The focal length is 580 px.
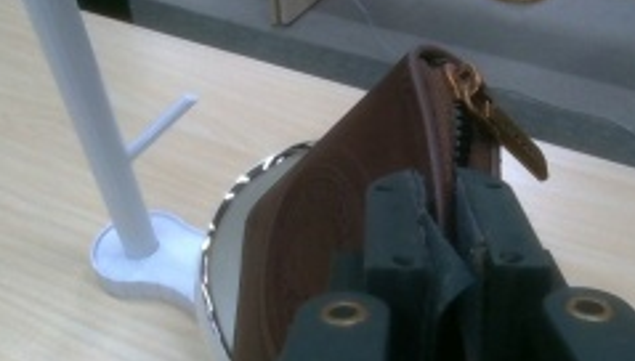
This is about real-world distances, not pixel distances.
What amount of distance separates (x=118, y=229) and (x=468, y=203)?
29.0 cm

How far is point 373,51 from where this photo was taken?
1.81 meters

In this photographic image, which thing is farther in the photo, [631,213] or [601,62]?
[601,62]

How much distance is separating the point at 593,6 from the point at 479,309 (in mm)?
2313

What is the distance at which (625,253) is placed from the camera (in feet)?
1.19

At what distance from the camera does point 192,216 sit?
40.4cm

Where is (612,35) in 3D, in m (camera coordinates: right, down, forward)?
(1.014, -0.499, 1.882)

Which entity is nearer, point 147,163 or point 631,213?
point 631,213

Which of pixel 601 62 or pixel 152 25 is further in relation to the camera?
pixel 152 25

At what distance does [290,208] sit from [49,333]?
0.23 meters

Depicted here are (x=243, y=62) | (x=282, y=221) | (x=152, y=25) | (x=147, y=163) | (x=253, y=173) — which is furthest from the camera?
(x=152, y=25)

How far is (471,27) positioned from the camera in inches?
75.98

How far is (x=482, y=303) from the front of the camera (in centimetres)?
7.6

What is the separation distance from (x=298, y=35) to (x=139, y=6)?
23.06 inches

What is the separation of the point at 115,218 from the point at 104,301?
0.170 feet

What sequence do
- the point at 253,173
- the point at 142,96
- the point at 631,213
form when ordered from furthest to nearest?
the point at 142,96 > the point at 631,213 > the point at 253,173

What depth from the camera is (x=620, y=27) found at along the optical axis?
1.92m

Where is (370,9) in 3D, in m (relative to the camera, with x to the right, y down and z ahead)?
(0.191, -0.603, 2.024)

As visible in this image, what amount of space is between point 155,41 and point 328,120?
0.724 feet

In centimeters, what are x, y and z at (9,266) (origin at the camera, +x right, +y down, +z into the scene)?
(-18.8, 5.3, 37.7)

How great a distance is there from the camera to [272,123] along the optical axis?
48.2 cm

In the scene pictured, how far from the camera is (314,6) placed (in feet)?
6.68

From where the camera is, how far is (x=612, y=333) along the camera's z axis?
0.06 meters
